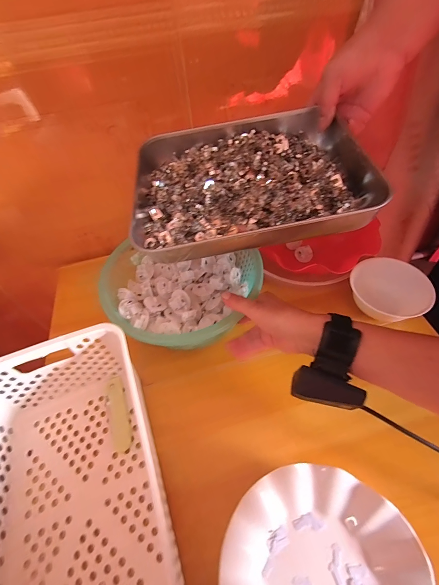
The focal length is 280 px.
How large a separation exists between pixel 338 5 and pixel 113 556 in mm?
721

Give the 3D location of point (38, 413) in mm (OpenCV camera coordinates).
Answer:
(-253, 169, 390)

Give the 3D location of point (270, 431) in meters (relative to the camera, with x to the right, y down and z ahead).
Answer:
(0.068, 0.188, 0.381)

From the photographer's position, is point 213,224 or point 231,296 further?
point 231,296

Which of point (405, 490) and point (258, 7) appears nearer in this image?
point (405, 490)

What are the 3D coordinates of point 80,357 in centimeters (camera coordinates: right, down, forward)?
(-18.0, 8.4, 36.3)

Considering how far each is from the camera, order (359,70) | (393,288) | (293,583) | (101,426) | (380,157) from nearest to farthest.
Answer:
(293,583)
(359,70)
(101,426)
(393,288)
(380,157)

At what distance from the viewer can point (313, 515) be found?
292 mm

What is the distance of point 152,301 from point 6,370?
0.628ft

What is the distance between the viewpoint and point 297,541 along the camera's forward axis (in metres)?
0.281

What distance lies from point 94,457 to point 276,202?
14.85 inches

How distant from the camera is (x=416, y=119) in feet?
1.608

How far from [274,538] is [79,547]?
0.687 feet

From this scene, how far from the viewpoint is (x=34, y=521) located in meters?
0.320

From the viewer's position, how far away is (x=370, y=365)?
0.912ft

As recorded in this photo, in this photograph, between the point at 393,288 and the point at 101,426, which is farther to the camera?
the point at 393,288

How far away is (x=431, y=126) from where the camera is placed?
1.560 ft

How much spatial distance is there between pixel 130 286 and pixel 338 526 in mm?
408

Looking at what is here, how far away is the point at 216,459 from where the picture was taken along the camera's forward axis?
0.364 metres

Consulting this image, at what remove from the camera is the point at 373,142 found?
487 millimetres

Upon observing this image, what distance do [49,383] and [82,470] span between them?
0.389 feet

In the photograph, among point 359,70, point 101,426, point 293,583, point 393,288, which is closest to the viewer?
point 293,583

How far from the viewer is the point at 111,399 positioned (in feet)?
1.287
